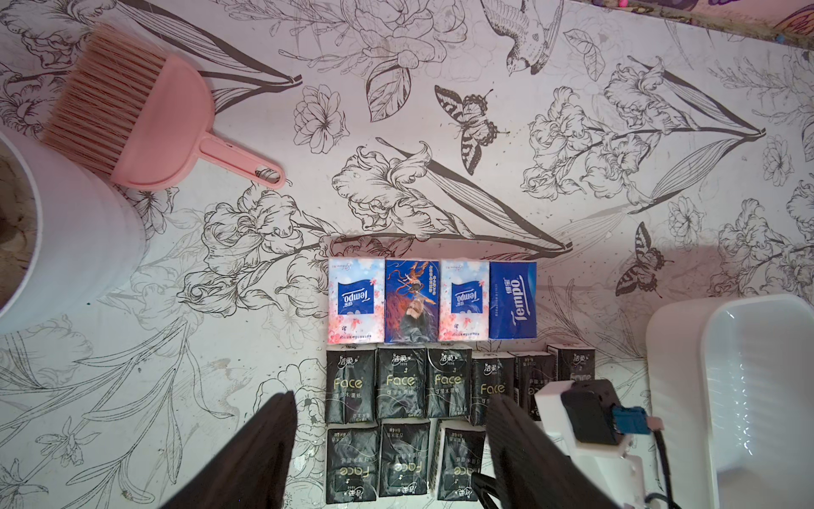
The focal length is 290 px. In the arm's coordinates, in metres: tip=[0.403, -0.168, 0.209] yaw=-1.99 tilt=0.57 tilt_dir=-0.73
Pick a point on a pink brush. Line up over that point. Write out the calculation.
Pink brush: pixel (131, 121)
Spot straight below the gripper: (360, 323)
Offset right in the image ≈ -0.204 m
Offset up in the image ≈ 0.172 m
Image right, in the arm's axes = (cos(yaw), sin(yaw)) = (cos(-1.99), sin(-1.99)) = (-0.407, -0.913)
Image up, in the arm's axes = (-sin(yaw), cos(yaw)) = (0.913, -0.407)
Move = offset right × image right + offset up × image up = -0.204 × (-0.407, -0.913) + 0.172 × (0.913, -0.407) = (0.240, 0.116) m
Target = tip + move = (0.403, -0.168) + (0.240, 0.116) = (0.643, -0.052) m
Length of the move = √(0.240² + 0.116²) = 0.267 m
Lined up before the move (within 0.02 m)? 0.267 ≥ 0.02, so no
